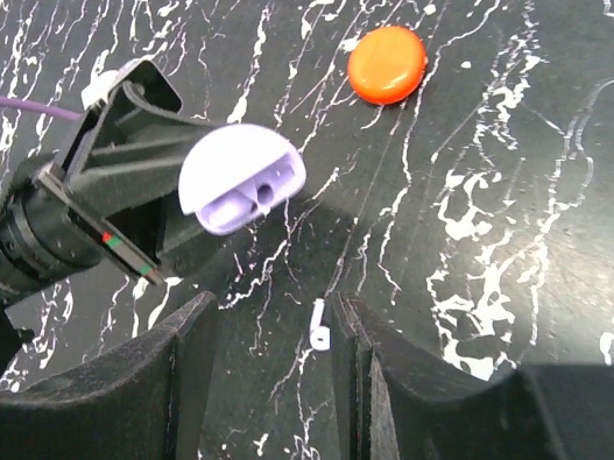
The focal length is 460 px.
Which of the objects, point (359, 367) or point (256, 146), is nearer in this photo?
point (359, 367)

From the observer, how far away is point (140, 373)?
7.8cm

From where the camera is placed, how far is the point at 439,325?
0.894 feet

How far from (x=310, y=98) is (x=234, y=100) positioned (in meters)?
0.066

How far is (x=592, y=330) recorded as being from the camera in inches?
9.46

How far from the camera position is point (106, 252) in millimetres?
214

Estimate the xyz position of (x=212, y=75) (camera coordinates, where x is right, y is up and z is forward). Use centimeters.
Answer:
(-7.7, 12.6, 37.8)

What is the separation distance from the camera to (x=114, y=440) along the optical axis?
0.061m

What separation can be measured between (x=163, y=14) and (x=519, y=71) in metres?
0.305

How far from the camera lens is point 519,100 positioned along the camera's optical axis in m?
0.275

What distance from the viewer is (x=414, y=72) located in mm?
287

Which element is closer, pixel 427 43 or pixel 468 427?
pixel 468 427

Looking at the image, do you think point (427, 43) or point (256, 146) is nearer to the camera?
point (256, 146)

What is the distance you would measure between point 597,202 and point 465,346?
106mm

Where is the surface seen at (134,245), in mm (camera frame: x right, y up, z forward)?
(-82, -7, 215)

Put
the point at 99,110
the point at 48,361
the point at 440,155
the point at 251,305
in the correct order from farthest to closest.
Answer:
the point at 48,361, the point at 251,305, the point at 440,155, the point at 99,110

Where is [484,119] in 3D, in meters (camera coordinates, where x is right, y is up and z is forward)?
(0.107, 0.067, 0.282)

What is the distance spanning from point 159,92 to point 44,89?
24.2 centimetres

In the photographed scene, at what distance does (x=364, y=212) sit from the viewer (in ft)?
0.998

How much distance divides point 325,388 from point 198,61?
281mm

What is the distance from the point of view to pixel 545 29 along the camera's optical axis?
275 millimetres

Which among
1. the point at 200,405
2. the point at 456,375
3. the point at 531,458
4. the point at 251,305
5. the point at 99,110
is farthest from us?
the point at 251,305

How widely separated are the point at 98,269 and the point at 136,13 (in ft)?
0.787
